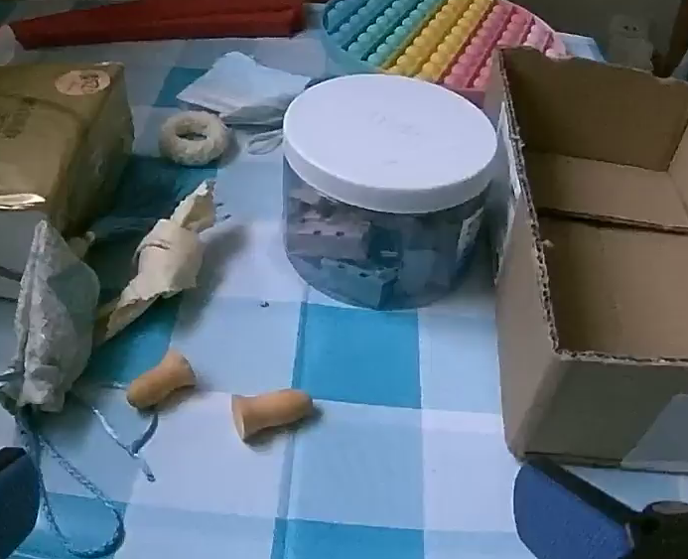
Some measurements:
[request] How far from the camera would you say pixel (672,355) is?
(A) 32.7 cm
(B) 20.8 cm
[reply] A
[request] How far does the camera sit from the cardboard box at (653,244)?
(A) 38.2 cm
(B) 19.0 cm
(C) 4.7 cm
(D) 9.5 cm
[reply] A
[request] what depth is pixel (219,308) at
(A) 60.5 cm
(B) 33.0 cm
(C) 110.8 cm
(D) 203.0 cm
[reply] B
